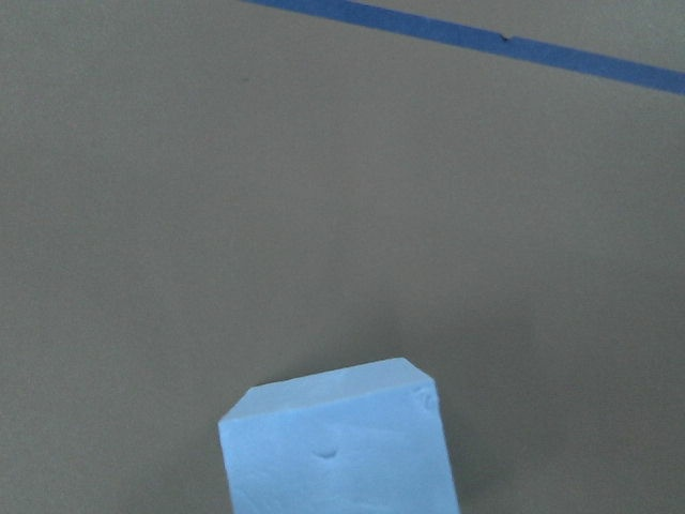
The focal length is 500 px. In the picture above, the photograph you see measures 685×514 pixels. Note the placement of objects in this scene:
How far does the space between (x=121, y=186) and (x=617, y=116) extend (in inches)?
8.29

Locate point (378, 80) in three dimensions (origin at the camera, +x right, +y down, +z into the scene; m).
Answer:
(0.015, -0.075, 0.210)

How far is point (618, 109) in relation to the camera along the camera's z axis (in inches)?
8.39

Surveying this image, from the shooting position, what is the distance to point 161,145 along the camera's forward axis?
0.671ft

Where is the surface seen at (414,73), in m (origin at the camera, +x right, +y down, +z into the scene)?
(0.031, -0.079, 0.211)

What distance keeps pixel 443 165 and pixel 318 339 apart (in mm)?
89

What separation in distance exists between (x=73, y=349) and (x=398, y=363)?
0.128m

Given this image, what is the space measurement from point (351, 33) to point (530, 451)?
0.616 ft

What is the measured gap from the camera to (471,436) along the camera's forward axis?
19.9 cm

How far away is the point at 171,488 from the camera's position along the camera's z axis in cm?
19.3

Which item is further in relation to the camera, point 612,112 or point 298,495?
point 612,112

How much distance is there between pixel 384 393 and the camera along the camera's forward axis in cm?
13.9

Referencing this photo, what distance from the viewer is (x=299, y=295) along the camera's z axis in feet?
0.660

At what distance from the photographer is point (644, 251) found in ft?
0.683

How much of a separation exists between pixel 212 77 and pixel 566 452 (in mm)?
211

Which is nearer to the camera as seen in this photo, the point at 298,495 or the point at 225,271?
the point at 298,495

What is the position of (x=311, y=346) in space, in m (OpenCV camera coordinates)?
(-0.012, 0.035, 0.199)

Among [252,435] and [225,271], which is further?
[225,271]

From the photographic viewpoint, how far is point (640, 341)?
0.672ft

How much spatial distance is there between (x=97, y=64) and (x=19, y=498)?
0.176 metres

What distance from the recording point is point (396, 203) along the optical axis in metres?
0.206
